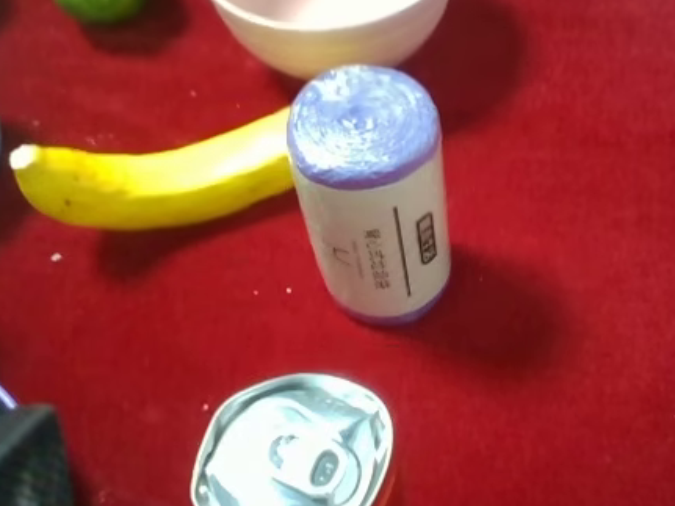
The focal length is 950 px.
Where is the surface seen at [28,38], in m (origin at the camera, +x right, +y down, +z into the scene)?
(-0.194, -0.136, 0.620)

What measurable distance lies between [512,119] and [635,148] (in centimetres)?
6.9

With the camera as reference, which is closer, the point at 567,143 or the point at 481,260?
the point at 481,260

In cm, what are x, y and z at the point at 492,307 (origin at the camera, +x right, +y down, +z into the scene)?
(7.6, 2.7, 46.3)

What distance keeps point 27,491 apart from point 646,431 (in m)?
0.361

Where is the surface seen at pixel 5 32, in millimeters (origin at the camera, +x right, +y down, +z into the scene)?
(-211, -141, 625)

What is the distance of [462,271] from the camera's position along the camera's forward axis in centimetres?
47.7

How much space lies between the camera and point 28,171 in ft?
1.498

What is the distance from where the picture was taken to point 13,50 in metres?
0.614

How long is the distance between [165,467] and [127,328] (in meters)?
0.079

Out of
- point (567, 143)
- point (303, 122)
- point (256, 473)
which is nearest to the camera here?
point (256, 473)

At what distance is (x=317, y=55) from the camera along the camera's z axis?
50.7 cm

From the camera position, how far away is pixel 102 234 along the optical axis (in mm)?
517

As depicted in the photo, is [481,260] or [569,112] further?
[569,112]

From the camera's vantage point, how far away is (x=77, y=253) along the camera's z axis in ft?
1.682

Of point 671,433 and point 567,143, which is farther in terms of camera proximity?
point 567,143

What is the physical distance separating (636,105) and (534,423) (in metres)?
0.206

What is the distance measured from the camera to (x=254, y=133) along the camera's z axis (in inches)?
19.97

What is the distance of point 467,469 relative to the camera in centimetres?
41.8

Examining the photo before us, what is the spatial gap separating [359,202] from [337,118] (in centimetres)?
3.7

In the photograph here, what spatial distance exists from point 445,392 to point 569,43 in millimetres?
245

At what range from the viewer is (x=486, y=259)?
0.480m

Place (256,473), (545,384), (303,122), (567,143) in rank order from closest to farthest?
(256,473) → (303,122) → (545,384) → (567,143)
